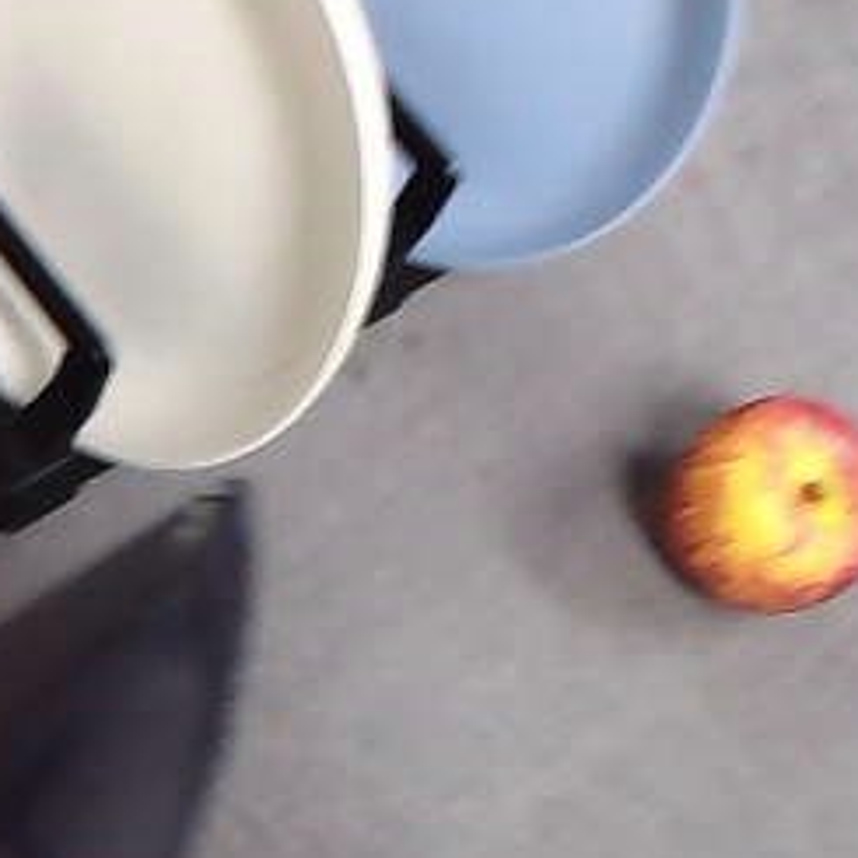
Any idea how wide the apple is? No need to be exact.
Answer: 76 mm.
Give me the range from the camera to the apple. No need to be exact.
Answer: 522 mm.
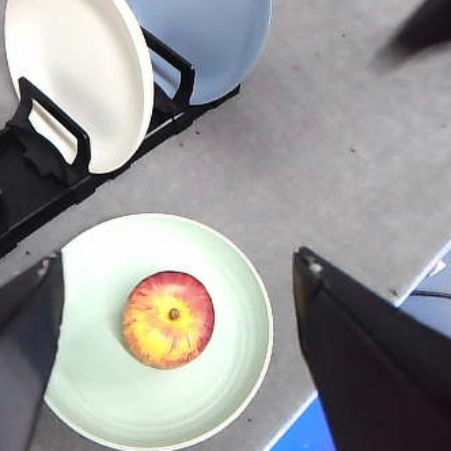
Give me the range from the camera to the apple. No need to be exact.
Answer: 466 mm.
